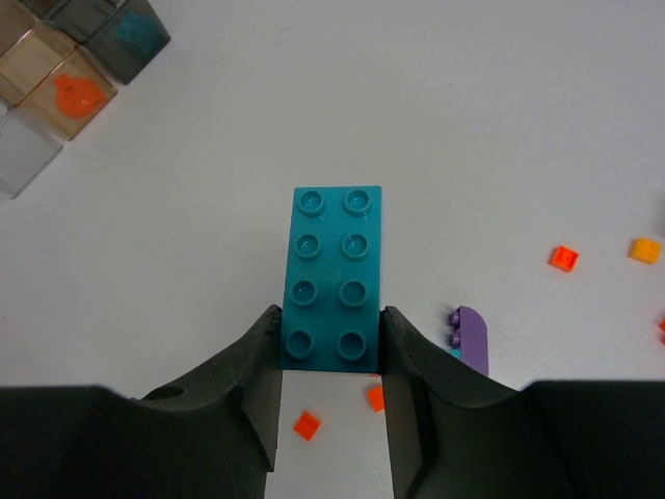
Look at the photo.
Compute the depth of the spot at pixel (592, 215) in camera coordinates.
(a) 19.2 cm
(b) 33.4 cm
(b) 33.4 cm

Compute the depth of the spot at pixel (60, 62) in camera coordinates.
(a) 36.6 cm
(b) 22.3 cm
(a) 36.6 cm

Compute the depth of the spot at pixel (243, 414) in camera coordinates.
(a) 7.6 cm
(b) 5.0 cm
(a) 7.6 cm

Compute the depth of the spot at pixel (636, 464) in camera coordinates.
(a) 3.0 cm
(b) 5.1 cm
(a) 3.0 cm

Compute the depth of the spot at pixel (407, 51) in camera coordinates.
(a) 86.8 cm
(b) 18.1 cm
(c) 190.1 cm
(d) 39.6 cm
(d) 39.6 cm

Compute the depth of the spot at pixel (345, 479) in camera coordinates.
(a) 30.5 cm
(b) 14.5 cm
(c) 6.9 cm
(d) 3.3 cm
(a) 30.5 cm

